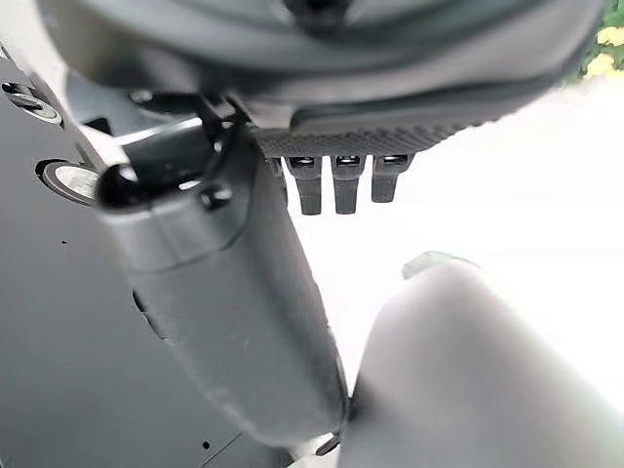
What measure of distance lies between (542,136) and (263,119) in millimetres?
507

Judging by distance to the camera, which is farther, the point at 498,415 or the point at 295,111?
the point at 498,415

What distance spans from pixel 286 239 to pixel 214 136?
0.03m

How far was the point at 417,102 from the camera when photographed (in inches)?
2.42

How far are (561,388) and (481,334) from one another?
30 mm

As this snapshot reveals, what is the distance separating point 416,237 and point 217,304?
1.535 ft

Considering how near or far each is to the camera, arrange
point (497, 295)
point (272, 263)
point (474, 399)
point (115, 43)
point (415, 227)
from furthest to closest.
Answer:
point (415, 227) → point (497, 295) → point (474, 399) → point (272, 263) → point (115, 43)

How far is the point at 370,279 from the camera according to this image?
0.52 meters

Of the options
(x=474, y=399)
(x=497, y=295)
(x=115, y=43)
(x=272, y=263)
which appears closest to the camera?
(x=115, y=43)

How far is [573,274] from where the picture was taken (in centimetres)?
40.1

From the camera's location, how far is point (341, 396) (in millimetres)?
97

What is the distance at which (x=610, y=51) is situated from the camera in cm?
26.2

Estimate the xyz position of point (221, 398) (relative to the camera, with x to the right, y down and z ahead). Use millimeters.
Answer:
(-24, 42, 79)

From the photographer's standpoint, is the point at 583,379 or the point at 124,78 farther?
the point at 583,379

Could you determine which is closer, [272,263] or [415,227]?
[272,263]

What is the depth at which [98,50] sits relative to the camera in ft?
0.15

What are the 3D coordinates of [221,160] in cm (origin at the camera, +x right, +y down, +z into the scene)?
(-1.8, -1.6, 5.9)

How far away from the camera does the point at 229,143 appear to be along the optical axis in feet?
0.20

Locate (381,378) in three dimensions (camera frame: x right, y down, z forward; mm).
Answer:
(25, 48, 103)

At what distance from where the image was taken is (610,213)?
385 millimetres

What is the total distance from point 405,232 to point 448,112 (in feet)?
1.47

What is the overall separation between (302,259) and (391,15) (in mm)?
55

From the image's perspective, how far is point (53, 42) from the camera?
0.153 ft
